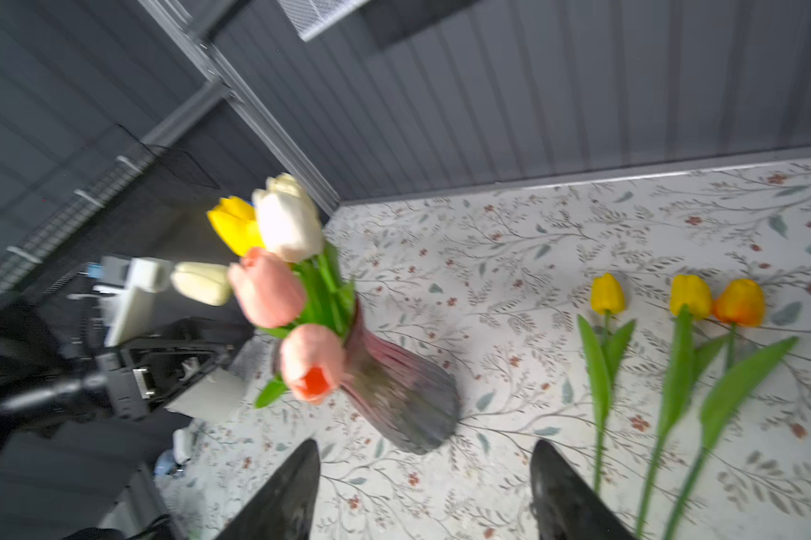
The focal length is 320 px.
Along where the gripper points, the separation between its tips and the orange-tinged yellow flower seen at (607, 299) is 24.3 cm.
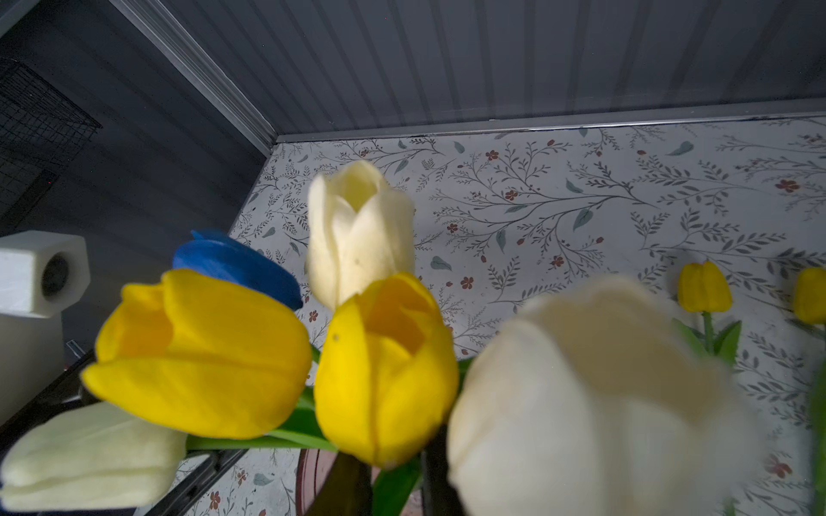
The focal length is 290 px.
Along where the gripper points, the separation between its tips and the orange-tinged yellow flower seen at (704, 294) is 15.0 cm.
